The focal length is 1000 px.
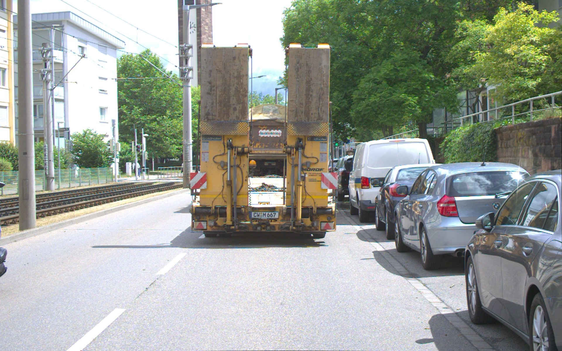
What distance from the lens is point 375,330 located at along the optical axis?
9.01 m

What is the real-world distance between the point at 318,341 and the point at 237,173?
865 cm

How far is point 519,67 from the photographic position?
21284 millimetres

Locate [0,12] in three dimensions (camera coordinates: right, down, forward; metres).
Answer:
(-18.51, -10.56, 66.63)

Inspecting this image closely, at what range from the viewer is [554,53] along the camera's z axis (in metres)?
21.7

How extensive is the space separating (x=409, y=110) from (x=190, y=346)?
19.9 m

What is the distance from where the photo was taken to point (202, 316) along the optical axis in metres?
9.77

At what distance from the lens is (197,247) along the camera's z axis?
1725 cm

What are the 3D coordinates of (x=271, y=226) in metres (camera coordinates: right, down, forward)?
(-0.13, 0.92, 17.09)

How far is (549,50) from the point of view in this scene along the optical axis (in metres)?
20.9

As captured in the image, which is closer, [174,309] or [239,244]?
[174,309]

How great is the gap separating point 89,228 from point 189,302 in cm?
1094

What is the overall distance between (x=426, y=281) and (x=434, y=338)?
423 centimetres

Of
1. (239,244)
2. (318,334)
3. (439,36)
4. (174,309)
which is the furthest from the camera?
(439,36)

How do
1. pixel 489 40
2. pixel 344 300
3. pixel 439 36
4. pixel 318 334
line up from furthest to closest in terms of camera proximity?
pixel 439 36 → pixel 489 40 → pixel 344 300 → pixel 318 334

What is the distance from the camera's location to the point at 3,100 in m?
66.7

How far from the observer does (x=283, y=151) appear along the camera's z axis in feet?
92.1

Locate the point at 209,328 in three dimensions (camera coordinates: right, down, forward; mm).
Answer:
(-637, 1415, 9132)

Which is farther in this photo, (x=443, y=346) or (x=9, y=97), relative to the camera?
(x=9, y=97)

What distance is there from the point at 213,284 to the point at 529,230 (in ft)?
18.0

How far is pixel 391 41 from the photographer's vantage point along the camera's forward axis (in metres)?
35.4

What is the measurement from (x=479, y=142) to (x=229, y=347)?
1528cm
